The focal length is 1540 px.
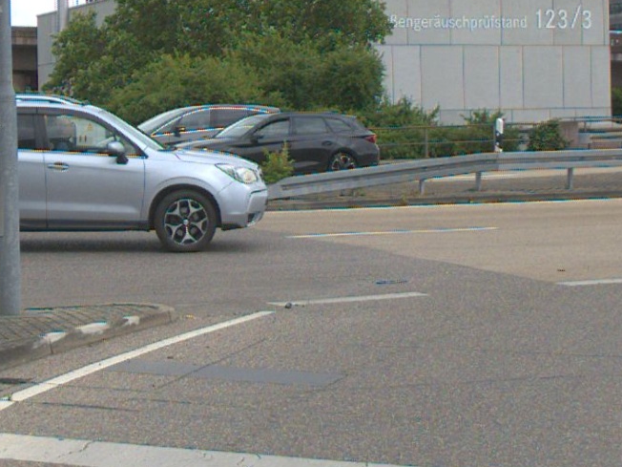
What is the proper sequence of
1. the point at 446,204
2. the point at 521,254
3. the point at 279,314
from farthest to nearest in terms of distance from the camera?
the point at 446,204, the point at 521,254, the point at 279,314

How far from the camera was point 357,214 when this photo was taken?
23.7 meters

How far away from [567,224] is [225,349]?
11806mm

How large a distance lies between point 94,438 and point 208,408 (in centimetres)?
89

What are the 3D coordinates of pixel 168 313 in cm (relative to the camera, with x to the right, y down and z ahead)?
(-107, 58, 1156)

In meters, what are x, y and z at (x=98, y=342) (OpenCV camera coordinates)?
(-1.41, 0.69, 10.26)

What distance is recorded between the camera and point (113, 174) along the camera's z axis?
17.2 m

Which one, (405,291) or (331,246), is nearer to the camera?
(405,291)

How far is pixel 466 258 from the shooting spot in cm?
1672

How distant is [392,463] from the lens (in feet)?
22.6

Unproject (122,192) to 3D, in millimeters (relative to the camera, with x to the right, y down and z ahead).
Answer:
(-2120, -433, 17279)

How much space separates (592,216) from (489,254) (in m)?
6.18

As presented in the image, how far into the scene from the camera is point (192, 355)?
982cm

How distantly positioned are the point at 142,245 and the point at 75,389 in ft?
29.0

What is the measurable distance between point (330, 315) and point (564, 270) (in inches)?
156

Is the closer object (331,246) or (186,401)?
(186,401)

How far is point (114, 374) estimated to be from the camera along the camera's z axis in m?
9.07

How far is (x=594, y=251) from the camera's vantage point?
688 inches

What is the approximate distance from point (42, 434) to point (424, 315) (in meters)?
5.22

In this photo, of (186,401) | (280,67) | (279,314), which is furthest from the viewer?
(280,67)

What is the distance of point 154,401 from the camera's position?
26.8 ft

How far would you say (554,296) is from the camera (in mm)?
13475

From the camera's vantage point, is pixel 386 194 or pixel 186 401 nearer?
pixel 186 401
